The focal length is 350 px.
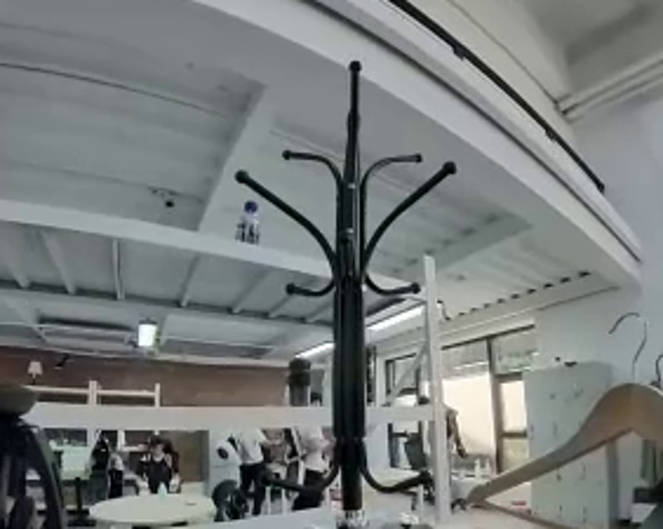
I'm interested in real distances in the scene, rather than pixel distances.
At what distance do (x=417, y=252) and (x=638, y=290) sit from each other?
233.0cm

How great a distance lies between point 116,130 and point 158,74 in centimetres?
46.3

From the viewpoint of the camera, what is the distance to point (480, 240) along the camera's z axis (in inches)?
103.88

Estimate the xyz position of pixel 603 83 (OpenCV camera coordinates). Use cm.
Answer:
(276.3, -211.9, 307.0)

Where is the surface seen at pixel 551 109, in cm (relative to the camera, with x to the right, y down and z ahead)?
(236.8, -187.1, 350.7)

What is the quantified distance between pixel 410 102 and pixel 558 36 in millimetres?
3924

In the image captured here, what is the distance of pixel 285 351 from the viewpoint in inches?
185.24

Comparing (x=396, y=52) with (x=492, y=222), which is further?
(x=492, y=222)

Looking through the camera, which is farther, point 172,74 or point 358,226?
point 172,74

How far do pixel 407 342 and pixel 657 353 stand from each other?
3.082m

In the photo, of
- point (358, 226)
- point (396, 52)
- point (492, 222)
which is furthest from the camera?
point (492, 222)

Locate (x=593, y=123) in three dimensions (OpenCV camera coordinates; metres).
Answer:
(3.039, -1.876, 3.580)

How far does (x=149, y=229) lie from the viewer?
0.839 metres

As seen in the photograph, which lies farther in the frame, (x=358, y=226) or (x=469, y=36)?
(x=469, y=36)

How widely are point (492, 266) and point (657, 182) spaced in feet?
6.798

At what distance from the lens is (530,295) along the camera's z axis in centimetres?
378.7

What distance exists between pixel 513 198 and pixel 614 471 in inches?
115.57

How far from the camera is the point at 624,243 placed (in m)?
2.637

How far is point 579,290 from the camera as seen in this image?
328.4 cm

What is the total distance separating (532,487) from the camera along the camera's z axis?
9.412 ft

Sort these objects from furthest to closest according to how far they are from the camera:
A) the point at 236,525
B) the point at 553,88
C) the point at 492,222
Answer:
the point at 553,88, the point at 492,222, the point at 236,525

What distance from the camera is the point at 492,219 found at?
8.414 ft

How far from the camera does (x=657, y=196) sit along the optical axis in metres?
2.810
